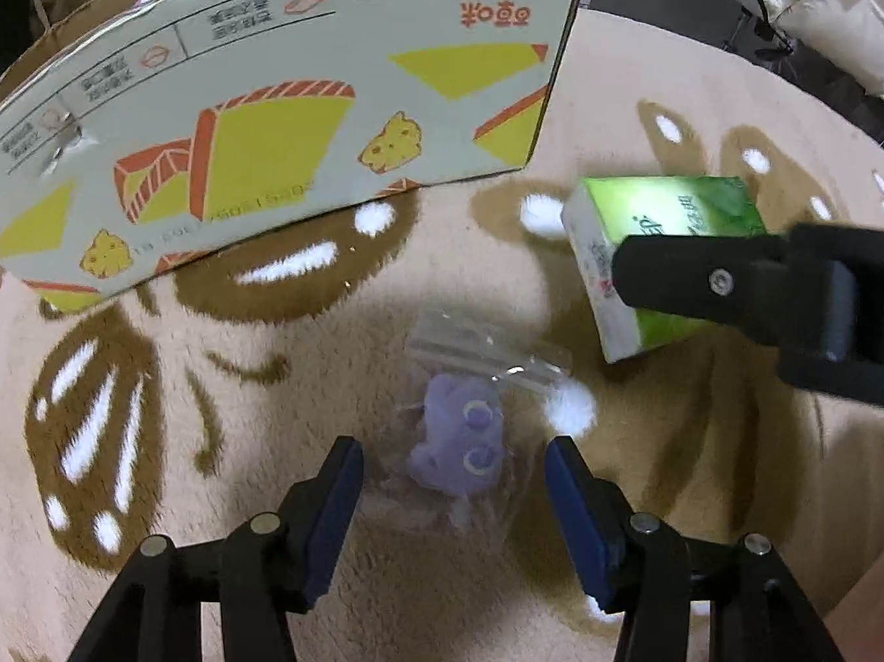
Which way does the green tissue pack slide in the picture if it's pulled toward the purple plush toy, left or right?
left

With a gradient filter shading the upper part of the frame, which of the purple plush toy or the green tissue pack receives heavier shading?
the green tissue pack

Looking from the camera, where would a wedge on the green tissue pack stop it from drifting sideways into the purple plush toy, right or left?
left

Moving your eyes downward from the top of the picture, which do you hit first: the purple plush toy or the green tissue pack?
the green tissue pack

